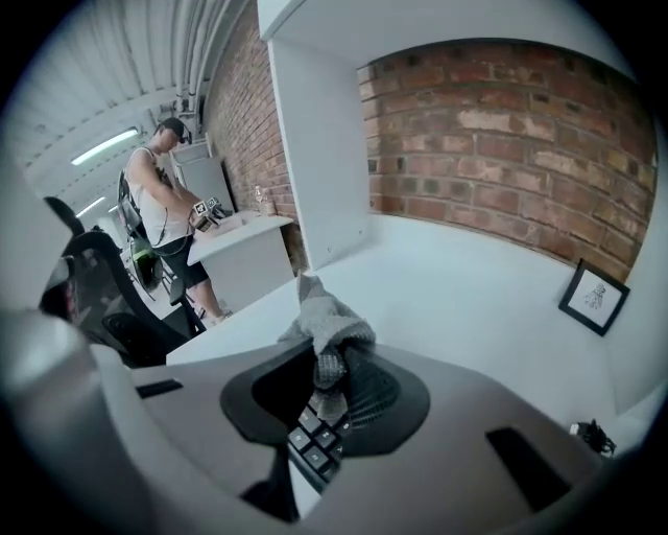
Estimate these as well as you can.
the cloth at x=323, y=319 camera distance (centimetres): 10.0
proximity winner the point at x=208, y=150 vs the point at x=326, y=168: point at x=326, y=168
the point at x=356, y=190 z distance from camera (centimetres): 39.3
